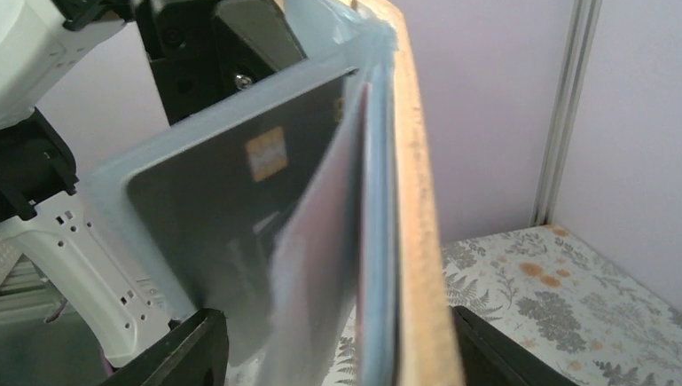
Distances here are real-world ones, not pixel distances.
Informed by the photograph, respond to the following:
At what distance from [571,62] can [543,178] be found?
0.811 ft

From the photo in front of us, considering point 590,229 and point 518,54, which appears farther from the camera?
point 590,229

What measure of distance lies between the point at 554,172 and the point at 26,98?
888 millimetres

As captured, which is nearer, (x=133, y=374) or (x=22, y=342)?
(x=133, y=374)

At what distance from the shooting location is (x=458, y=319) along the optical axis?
0.083 m

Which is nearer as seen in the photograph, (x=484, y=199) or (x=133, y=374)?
(x=133, y=374)

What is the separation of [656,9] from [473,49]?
259 millimetres

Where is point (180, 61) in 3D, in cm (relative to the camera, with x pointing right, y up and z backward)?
(-6.2, 5.1, -14.4)

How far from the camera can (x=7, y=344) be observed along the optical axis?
0.624 metres

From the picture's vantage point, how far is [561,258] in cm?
75.2

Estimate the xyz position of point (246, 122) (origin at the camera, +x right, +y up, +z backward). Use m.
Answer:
(-0.017, 0.012, -0.067)

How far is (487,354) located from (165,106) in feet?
0.482

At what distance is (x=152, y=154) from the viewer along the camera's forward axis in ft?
0.196

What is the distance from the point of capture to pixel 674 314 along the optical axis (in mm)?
619

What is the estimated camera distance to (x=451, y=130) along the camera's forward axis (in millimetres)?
746

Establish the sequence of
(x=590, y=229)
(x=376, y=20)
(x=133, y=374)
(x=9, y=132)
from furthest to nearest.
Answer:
(x=590, y=229)
(x=9, y=132)
(x=376, y=20)
(x=133, y=374)

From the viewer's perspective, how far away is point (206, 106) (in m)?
0.163

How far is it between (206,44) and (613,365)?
66.4cm

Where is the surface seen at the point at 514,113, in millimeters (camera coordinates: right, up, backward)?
(343, 158, -759)

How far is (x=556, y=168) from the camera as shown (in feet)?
2.695

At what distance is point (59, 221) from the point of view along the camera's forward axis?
0.361 m

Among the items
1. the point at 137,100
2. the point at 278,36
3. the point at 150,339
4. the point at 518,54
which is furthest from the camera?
the point at 518,54

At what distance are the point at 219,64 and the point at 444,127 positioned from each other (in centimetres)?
64.5
